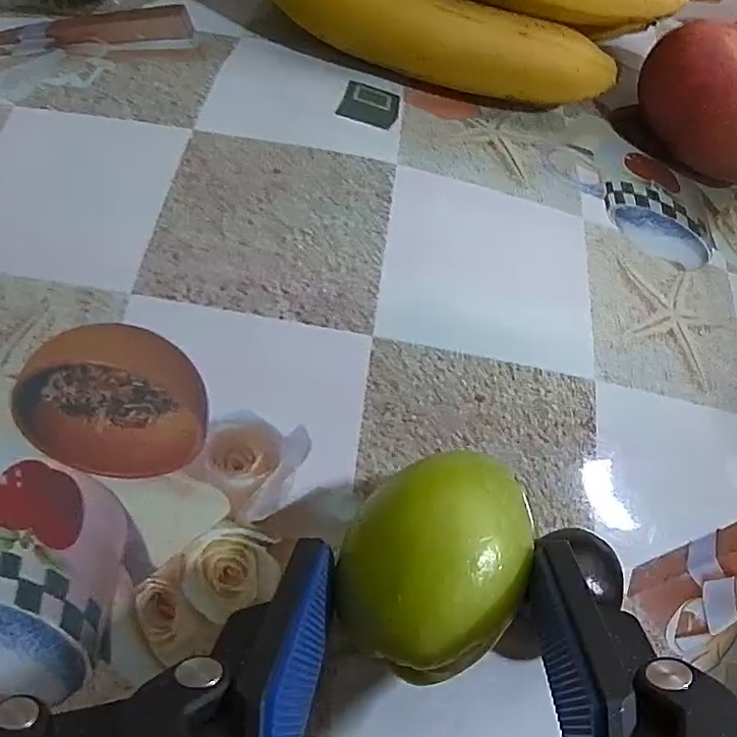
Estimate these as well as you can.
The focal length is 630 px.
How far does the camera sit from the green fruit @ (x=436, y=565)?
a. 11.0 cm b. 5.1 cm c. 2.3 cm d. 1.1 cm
a
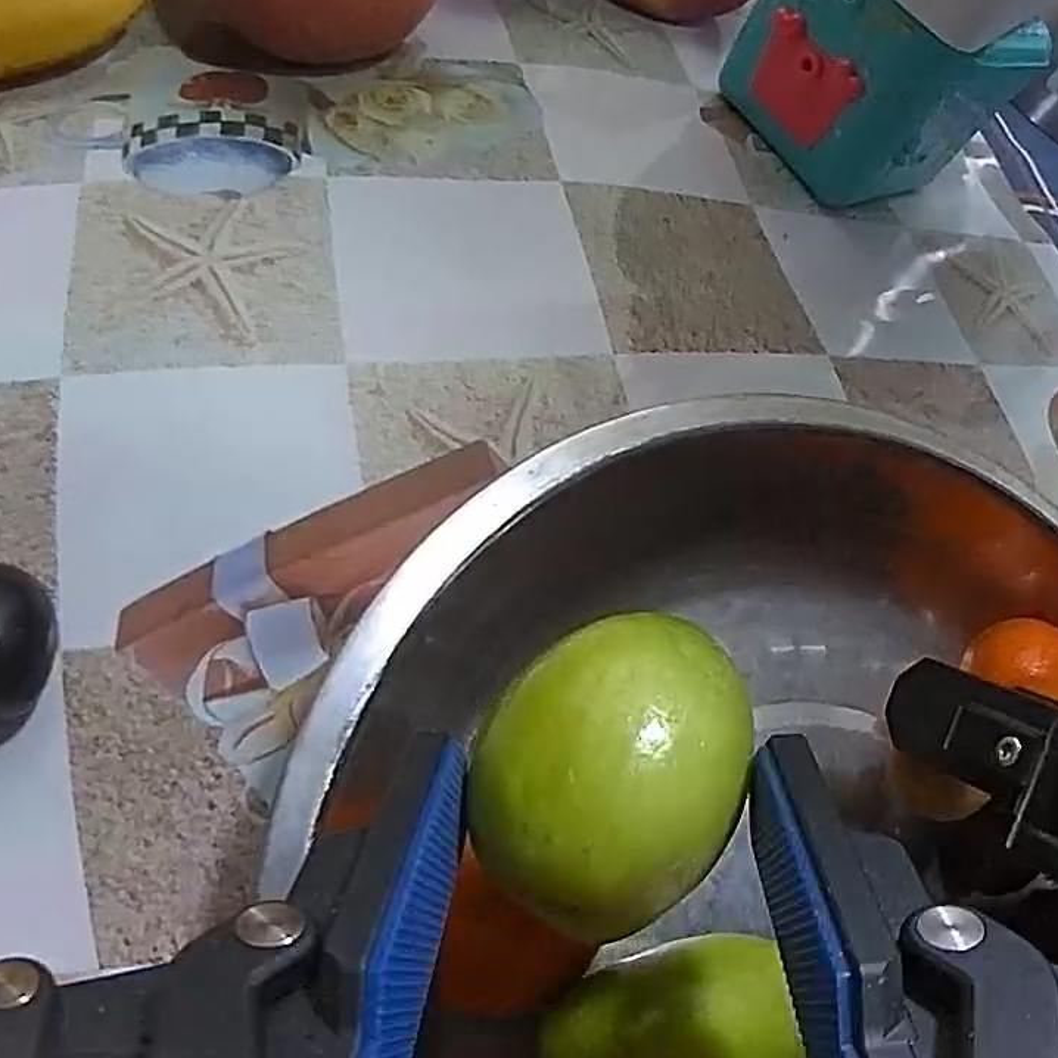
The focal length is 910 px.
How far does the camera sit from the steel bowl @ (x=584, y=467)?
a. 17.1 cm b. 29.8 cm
a
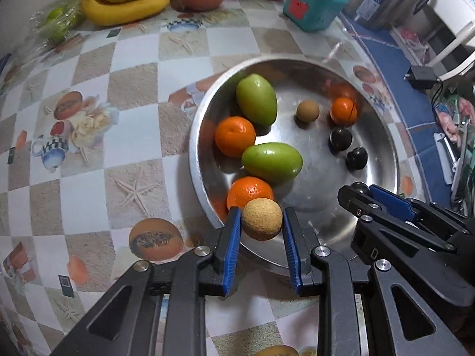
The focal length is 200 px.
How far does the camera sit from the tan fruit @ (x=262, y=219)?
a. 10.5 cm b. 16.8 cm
a
